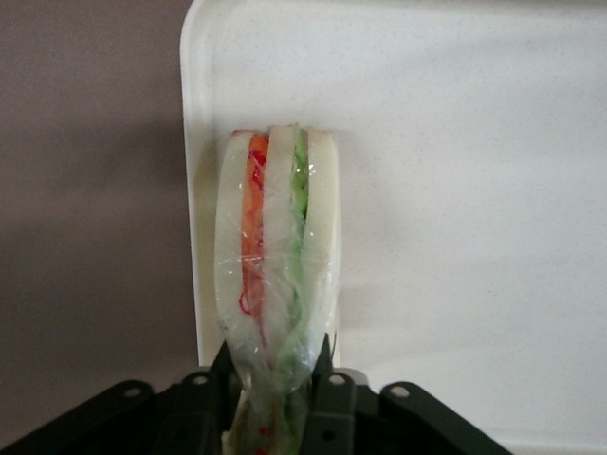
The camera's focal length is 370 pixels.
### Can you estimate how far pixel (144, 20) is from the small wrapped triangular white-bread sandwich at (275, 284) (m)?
0.132 meters

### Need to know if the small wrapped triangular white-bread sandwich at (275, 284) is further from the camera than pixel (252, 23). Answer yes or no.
No

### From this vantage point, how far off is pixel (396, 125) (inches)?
6.9 inches

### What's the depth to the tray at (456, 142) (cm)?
17.7 centimeters

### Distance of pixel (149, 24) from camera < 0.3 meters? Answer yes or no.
Yes

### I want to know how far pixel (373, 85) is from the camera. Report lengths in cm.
16.8 centimeters

